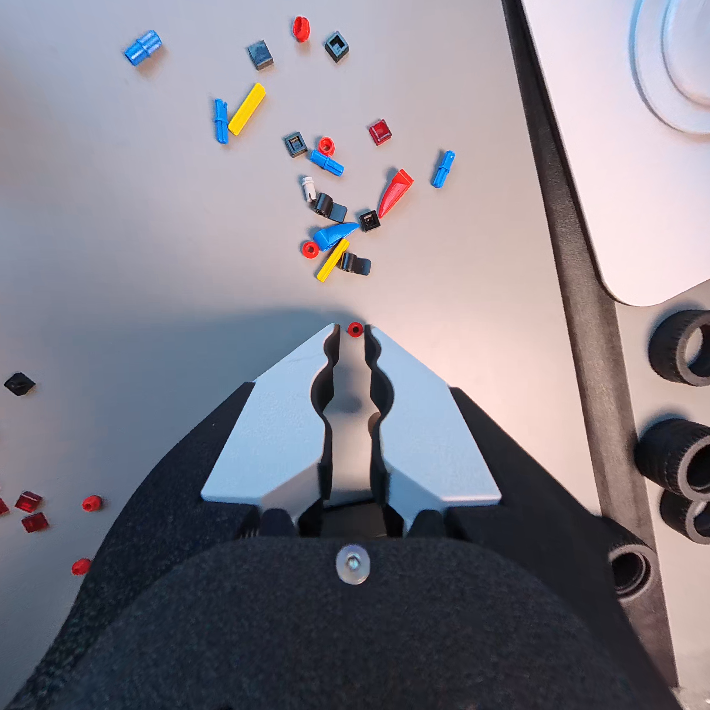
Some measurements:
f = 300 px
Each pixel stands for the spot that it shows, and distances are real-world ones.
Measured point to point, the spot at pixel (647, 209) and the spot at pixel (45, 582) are 379 millimetres apart.
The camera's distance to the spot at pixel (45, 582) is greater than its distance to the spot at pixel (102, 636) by 117 millimetres.
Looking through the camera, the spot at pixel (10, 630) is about 162 millimetres away.
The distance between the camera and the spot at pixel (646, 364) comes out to 177 millimetres.
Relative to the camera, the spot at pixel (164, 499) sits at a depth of 63 millimetres.
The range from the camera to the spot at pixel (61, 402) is 147 millimetres.
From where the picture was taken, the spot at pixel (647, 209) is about 158 millimetres away.
